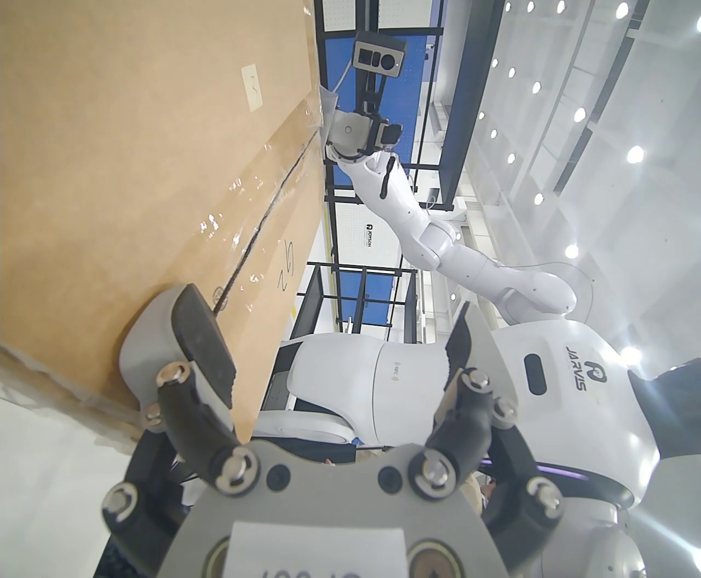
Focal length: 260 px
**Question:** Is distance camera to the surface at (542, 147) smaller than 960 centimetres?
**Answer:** yep

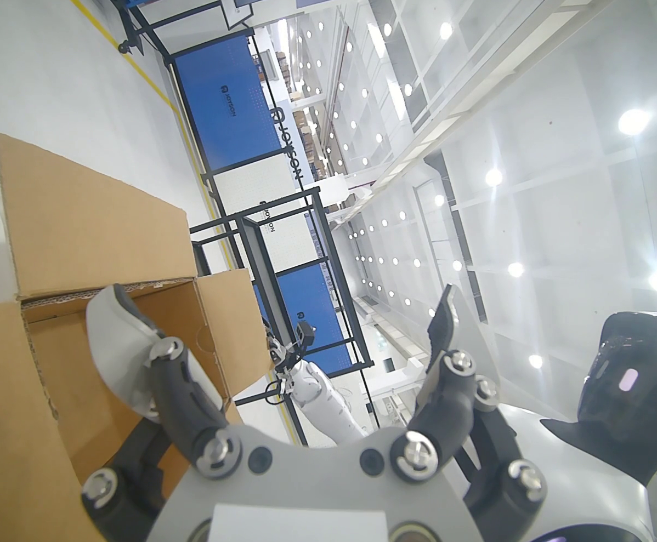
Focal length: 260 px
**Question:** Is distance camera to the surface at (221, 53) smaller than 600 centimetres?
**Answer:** yep

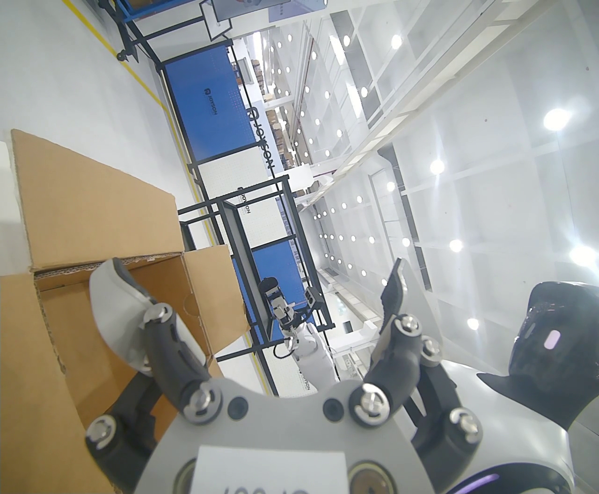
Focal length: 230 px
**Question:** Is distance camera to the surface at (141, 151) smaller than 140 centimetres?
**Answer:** nope

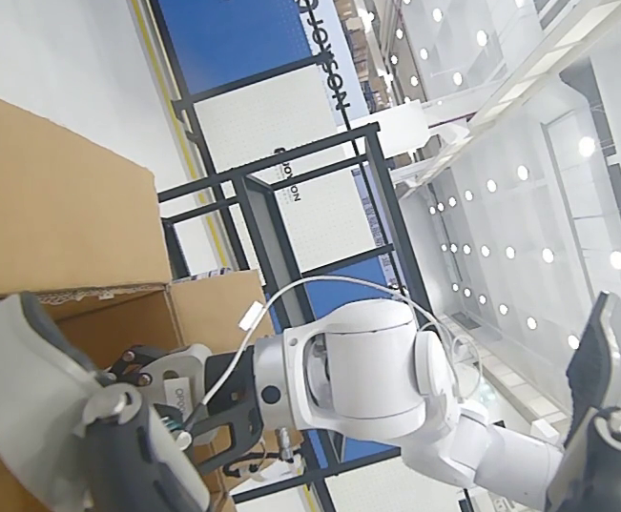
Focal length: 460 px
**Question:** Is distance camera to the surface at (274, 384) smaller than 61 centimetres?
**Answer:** yep

